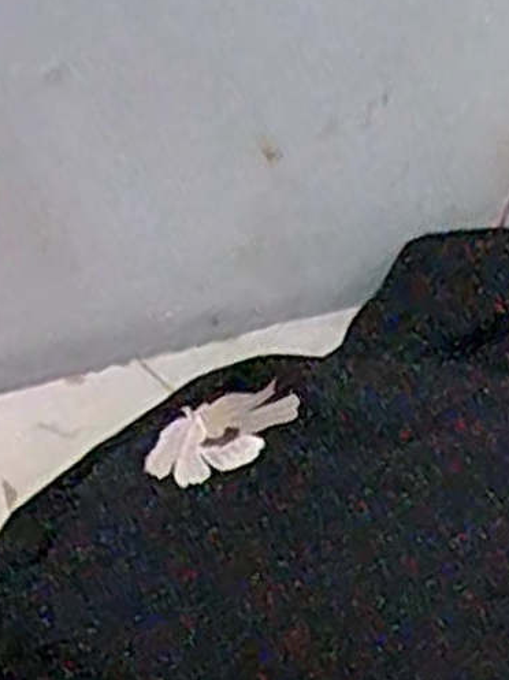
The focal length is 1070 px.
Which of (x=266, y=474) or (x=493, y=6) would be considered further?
(x=493, y=6)

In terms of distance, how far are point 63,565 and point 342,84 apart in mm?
260

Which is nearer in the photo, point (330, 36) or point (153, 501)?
point (153, 501)

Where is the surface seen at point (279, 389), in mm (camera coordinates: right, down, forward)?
(10, 20, 422)

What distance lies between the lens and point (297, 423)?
40.6 cm

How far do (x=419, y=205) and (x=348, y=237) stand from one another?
0.04m

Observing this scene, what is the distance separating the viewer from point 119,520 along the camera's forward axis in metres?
0.38

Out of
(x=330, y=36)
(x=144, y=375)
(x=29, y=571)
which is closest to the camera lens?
(x=29, y=571)

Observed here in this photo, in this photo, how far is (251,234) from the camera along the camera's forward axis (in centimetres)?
55.1

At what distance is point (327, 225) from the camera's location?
1.839ft

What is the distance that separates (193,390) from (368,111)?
177 millimetres

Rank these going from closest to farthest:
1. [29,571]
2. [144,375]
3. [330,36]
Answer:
[29,571] → [330,36] → [144,375]

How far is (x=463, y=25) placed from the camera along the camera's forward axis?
1.706ft

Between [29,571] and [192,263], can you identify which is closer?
[29,571]

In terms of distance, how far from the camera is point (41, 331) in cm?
55.9

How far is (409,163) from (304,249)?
0.07m

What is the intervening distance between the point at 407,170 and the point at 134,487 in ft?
0.81

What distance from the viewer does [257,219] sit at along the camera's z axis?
0.54 m

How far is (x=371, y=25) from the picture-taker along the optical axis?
1.627ft

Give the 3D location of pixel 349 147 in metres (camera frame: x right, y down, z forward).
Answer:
(0.047, -0.091, 0.536)

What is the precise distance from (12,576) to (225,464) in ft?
0.28

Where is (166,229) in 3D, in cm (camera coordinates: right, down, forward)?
(-4.1, -5.1, 53.2)

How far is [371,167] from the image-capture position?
548 mm
